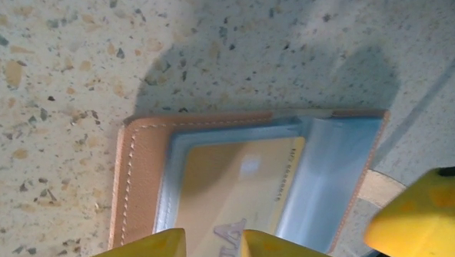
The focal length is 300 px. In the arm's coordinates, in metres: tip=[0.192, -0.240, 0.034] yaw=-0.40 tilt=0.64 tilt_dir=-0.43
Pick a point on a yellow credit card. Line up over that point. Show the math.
Yellow credit card: at (231, 182)
Where the gripper would land: (189, 220)
Gap right in the picture: about 0.018 m
Gap up in the picture: about 0.010 m
Picture right, in the arm's axes = (cos(yaw), sin(yaw)) = (cos(-0.40), sin(-0.40)) = (0.921, -0.389)
Picture up, in the arm's axes = (-sin(yaw), cos(yaw)) = (0.389, 0.921)
Move = gap right * picture right + gap up * picture up = 0.018 * (0.921, -0.389) + 0.010 * (0.389, 0.921) = (0.020, 0.002) m
Target = tip + move = (0.192, -0.240) + (0.020, 0.002) = (0.212, -0.238) m
Length of the move = sqrt(0.020^2 + 0.002^2) = 0.02010 m
Lined up before moving (within 0.02 m)? 0.02010 >= 0.02, so no
